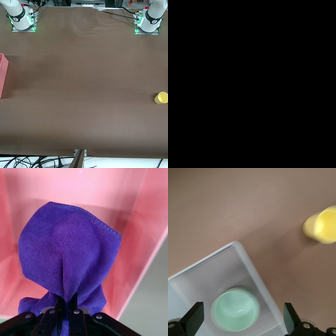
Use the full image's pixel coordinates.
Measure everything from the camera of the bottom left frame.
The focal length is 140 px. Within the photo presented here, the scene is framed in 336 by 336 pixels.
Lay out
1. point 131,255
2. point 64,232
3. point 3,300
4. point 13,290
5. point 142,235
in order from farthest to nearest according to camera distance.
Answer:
point 13,290, point 3,300, point 131,255, point 142,235, point 64,232

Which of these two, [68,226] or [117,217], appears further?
[117,217]

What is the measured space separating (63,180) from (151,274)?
0.938 ft

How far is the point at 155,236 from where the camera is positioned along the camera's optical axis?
6.99 inches

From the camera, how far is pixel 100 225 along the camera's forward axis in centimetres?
15.3

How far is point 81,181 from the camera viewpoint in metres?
0.220

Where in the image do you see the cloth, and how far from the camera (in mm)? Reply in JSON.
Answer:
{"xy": [66, 259], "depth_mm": 141}

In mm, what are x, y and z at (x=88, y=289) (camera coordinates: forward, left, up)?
(154, -5, -43)

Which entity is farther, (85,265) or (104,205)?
(104,205)

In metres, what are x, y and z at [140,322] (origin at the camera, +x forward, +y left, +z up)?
(0.455, -0.186, -0.235)

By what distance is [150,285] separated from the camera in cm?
35.5

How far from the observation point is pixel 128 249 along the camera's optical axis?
248 millimetres

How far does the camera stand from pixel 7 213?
0.795 feet

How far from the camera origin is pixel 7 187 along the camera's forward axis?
0.730 feet

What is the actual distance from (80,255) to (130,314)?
0.376 metres

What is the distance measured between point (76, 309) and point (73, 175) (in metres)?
0.197

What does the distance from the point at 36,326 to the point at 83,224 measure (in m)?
0.105

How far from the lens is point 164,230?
0.536 feet
